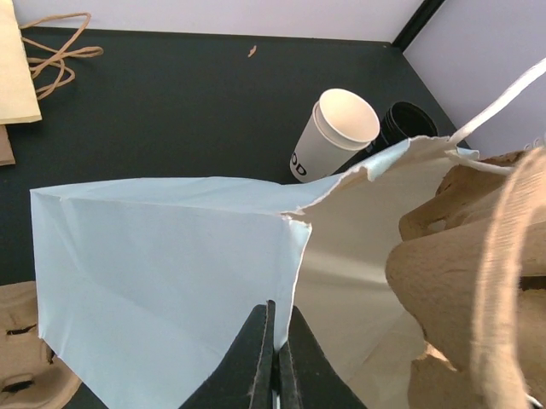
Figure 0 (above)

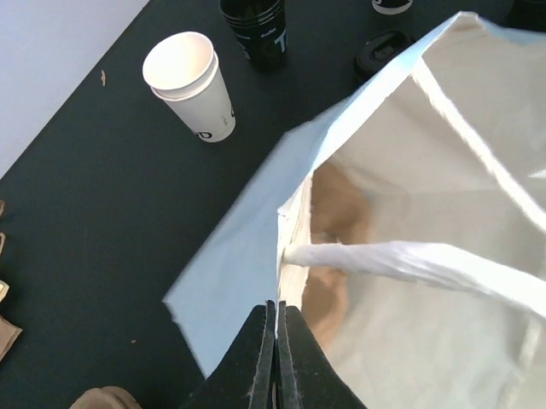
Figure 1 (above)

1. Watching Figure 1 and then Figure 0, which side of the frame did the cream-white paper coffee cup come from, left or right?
left
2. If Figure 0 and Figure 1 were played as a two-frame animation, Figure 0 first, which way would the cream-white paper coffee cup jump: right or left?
left
